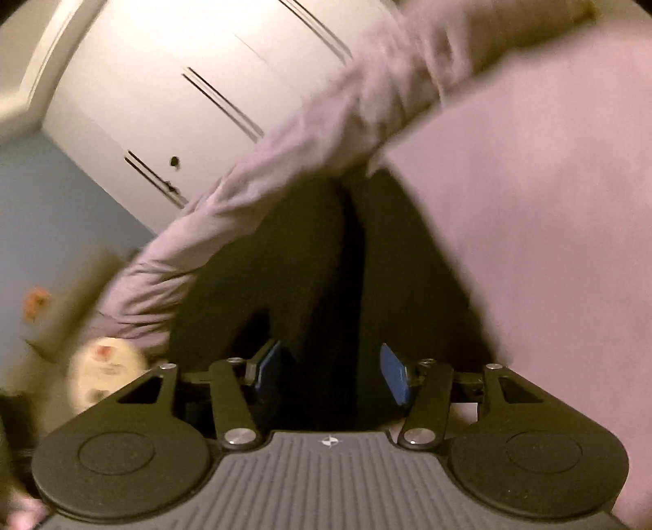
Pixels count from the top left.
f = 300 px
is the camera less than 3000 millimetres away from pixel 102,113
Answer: yes
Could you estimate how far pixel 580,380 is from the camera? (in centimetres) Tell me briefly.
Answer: The distance between the lens and pixel 580,380 is 9.5 centimetres.
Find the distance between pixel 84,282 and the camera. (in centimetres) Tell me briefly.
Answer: Pixel 84,282 lies at roughly 128.6 centimetres from the camera.
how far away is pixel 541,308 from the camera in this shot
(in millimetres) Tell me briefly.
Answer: Seen from the camera, pixel 541,308 lies at a depth of 134 millimetres.
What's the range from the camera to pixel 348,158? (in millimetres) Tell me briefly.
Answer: The distance from the camera to pixel 348,158 is 451 millimetres.
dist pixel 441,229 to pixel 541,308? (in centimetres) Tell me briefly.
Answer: The real-world distance between pixel 441,229 and pixel 541,308 is approximately 11.9 centimetres.
